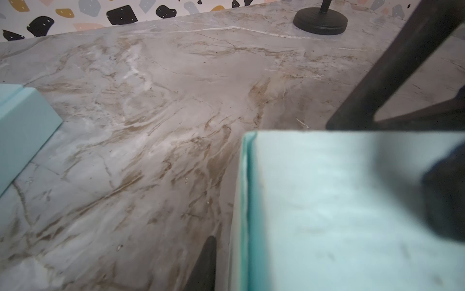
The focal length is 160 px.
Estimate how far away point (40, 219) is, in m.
0.127
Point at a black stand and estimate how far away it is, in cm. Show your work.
Pixel: (320, 21)
Edges: (294, 17), (346, 17)
Span in pixels = 346 - 294 = 52 px
Real span ~ 11.0 cm
Distance = focal length * real span / span in pixels = 160 * 11.0 / 52 = 33.8 cm
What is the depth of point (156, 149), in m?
0.166
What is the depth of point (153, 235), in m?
0.123
